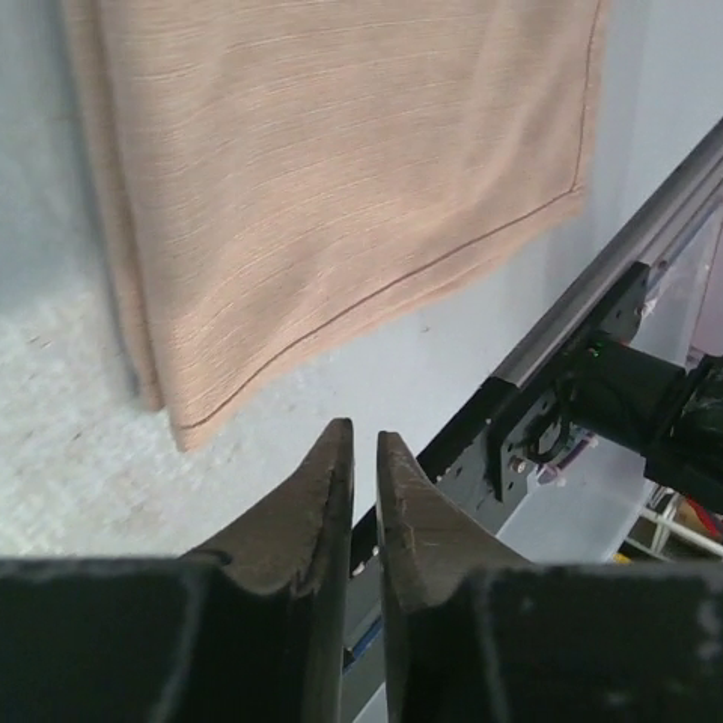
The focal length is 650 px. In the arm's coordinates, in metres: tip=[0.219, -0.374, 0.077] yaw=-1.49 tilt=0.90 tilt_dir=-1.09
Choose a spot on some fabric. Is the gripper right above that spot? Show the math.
Fabric: pixel (341, 142)
Where the gripper would land: (191, 348)
Offset right in the image ≈ 0.062 m
Offset up in the image ≈ 0.046 m
Image right, in the arm's axes = (cos(yaw), sin(yaw)) = (cos(-1.49), sin(-1.49)) = (0.081, -0.997)
Image up, in the arm's axes = (-sin(yaw), cos(yaw)) = (0.997, 0.081)
Move = offset right × image right + offset up × image up = 0.062 × (0.081, -0.997) + 0.046 × (0.997, 0.081) = (0.051, -0.058) m
New position = tip + move = (0.219, -0.374) + (0.051, -0.058) = (0.270, -0.432) m
Distance to move = √(0.051² + (-0.058)²) = 0.077 m
Lined up (within 0.02 m)? 0.077 ≥ 0.02, so no
